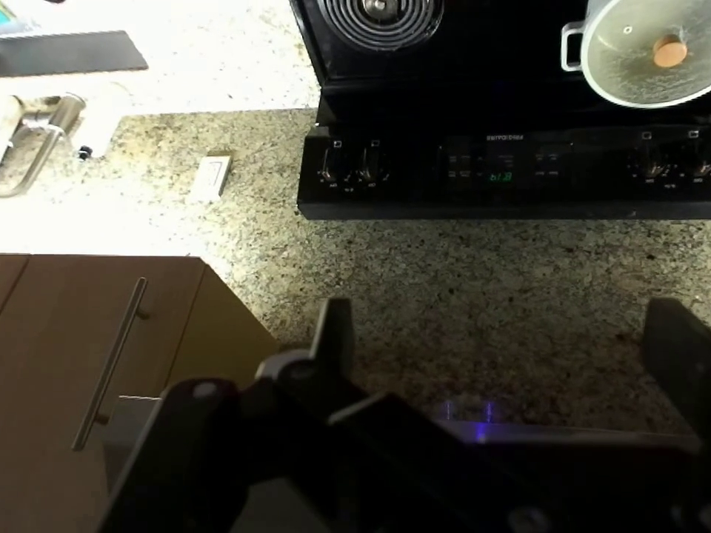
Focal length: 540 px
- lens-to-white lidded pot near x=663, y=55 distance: 823mm
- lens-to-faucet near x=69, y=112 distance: 1307mm
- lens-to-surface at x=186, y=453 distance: 92mm
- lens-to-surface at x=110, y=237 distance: 1172mm
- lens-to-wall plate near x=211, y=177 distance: 1192mm
